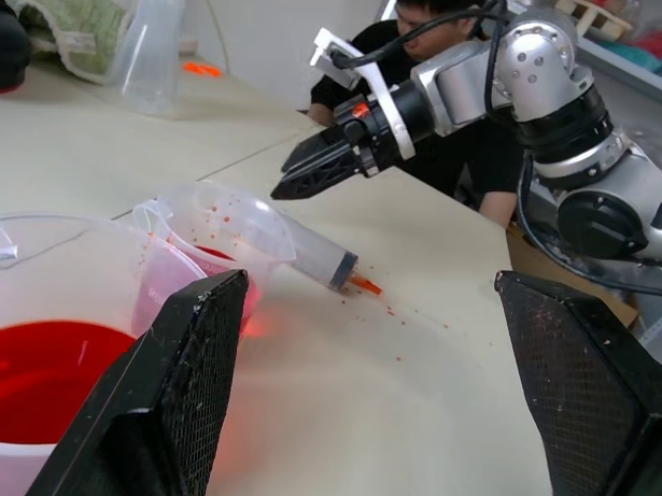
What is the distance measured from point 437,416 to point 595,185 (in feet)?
0.674

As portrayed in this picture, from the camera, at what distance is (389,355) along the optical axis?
341 millimetres

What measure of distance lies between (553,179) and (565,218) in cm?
3.2

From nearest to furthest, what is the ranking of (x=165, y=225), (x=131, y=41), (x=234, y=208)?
(x=165, y=225), (x=234, y=208), (x=131, y=41)

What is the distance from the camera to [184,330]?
6.7cm

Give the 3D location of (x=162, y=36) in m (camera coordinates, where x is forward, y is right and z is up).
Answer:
(0.481, -0.193, 0.243)

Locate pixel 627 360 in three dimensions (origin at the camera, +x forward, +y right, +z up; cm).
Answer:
(6.3, 4.5, -1.7)

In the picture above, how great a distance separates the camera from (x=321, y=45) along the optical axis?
306 mm

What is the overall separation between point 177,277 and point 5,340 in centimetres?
6.9

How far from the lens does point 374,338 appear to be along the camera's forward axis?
1.147 ft

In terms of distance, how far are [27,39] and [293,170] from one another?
32.2 cm

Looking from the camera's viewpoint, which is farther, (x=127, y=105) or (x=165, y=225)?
(x=127, y=105)

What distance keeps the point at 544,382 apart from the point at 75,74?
1.931 ft

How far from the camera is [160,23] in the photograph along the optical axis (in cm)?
47.4

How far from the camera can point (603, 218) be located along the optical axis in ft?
0.987

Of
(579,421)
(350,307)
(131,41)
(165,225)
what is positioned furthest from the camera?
(131,41)

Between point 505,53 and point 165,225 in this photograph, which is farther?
point 505,53

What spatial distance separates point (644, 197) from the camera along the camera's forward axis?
0.296 meters

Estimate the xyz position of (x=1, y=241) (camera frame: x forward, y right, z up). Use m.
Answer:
(0.153, -0.120, 0.002)

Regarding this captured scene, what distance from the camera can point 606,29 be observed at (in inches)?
51.76

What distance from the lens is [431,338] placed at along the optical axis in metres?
0.385

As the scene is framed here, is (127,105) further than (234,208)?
Yes

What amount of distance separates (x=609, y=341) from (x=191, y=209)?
0.798 ft
